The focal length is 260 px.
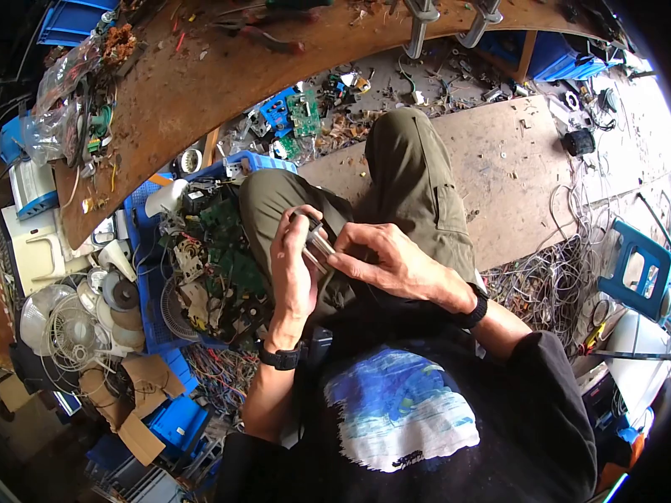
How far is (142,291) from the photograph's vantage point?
2.936 feet

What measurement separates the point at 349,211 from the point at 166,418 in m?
1.958

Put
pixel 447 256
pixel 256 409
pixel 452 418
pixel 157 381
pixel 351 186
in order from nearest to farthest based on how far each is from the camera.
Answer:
pixel 452 418 < pixel 256 409 < pixel 447 256 < pixel 351 186 < pixel 157 381

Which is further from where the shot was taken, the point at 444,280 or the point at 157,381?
the point at 157,381

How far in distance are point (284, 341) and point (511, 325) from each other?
12.41 inches

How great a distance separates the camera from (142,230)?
925 millimetres

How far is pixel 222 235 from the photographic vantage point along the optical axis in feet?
2.063

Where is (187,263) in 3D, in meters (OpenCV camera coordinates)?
(-0.392, 0.033, 0.605)

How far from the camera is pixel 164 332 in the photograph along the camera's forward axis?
999 millimetres

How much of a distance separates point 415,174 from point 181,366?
1.744m

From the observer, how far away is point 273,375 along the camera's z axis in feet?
1.063

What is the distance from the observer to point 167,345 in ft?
3.527

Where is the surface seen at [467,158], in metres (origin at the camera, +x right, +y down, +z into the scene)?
(0.499, -0.337, 0.823)

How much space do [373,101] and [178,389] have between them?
1.757 m

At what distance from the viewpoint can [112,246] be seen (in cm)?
78.3

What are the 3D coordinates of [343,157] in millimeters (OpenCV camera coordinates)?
(37, -350, 926)

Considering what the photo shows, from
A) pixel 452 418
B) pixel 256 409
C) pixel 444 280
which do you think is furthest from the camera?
pixel 256 409

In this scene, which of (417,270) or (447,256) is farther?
(447,256)

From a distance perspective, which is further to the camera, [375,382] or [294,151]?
[294,151]

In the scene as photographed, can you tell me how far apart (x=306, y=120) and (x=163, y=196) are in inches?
23.69

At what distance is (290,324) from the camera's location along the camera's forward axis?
0.304 meters

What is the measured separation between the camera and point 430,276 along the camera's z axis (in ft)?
0.905

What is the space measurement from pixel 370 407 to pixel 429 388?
0.249ft
